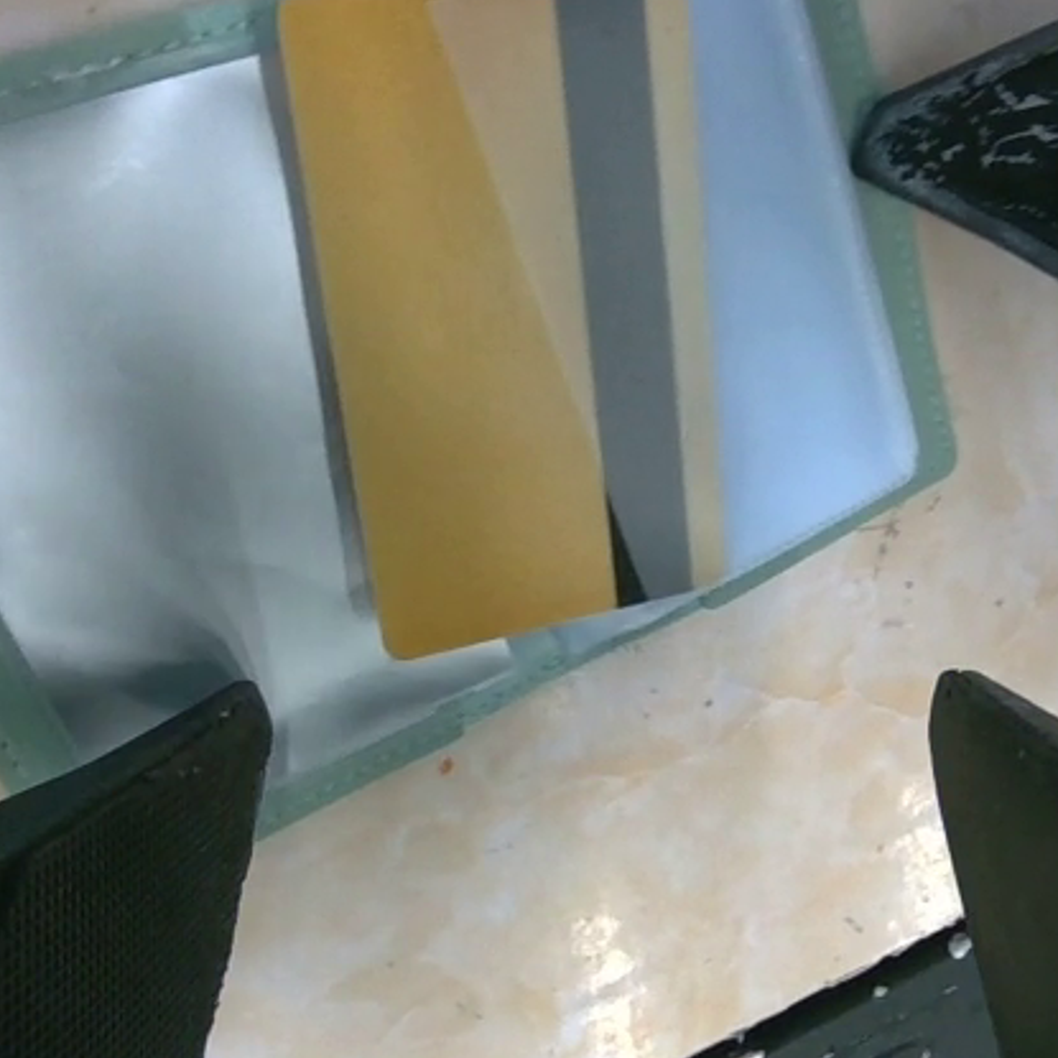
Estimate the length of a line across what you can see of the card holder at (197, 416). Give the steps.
Physical span ≈ 10.7 cm
Edge pixels: (98, 34), (301, 813)
Apparent span = √((301 - 98)² + (813 - 34)²) = 805 px
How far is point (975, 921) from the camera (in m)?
0.131
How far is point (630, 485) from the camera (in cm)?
16.4
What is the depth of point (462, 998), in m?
0.183
